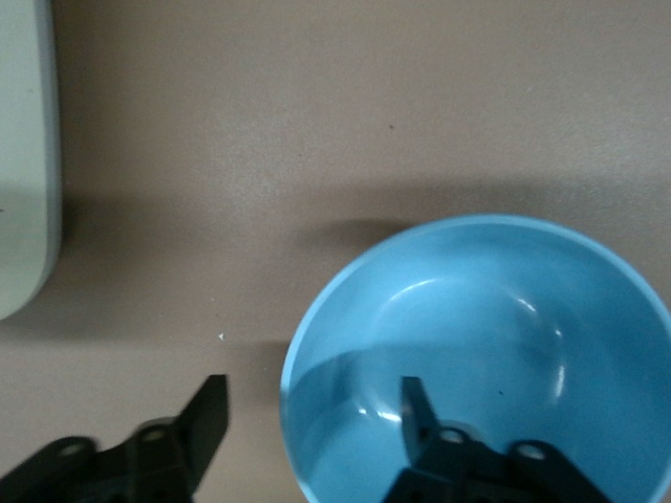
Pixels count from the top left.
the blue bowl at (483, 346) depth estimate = 7 inches
